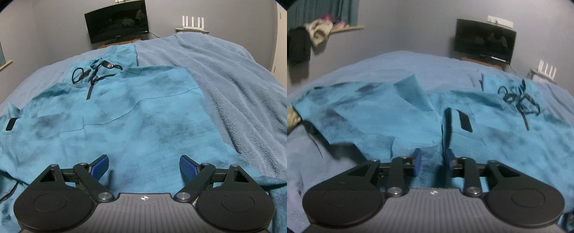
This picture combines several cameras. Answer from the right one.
Operator: Less than 0.77 meters between the lens and the shelf at pixel [348, 28]? Yes or no?
Robot: No
Operator: State how much farther from the camera point [488, 23] is than point [438, 96]. (in m) Round it.
Robot: Approx. 0.9 meters
Operator: Is point [420, 14] more distant from the camera than 0.7 meters? Yes or no?
Robot: Yes
Operator: If I drew a straight line from the shelf at pixel [348, 28] to point [413, 16], how long would it be? (in m) Round it.
Robot: Approx. 1.1 meters
Operator: Tell me the distance from the viewpoint to point [539, 80]. (in m) Round it.
Robot: Approx. 1.3 meters
